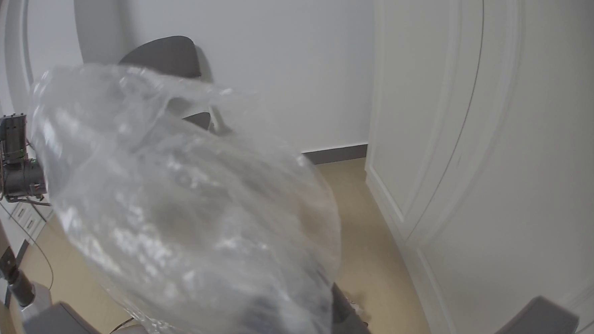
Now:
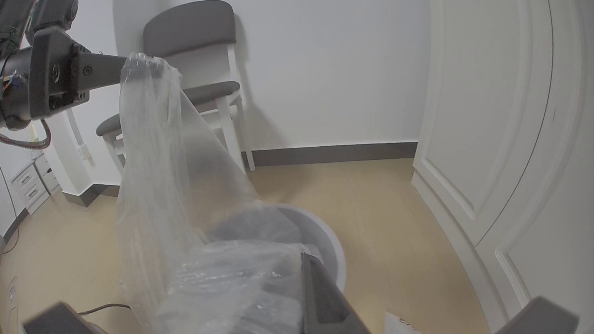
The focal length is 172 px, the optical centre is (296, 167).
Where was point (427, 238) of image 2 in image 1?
[372, 232]
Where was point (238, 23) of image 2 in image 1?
[200, 55]
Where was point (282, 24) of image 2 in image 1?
[240, 54]
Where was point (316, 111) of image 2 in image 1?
[279, 127]
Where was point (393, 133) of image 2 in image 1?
[350, 138]
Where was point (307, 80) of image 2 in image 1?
[268, 102]
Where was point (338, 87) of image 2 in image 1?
[296, 105]
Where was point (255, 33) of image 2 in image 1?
[217, 63]
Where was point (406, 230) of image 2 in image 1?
[354, 227]
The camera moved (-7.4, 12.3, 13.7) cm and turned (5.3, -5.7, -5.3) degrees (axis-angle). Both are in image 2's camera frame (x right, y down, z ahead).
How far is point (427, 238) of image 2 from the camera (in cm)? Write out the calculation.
Same point in image 1: (372, 232)
Lens distortion: too large to triangulate
Depth ≈ 43.2 cm
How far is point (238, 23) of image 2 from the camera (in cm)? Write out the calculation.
Same point in image 1: (200, 55)
Lens distortion: too large to triangulate
Depth ≈ 55.4 cm
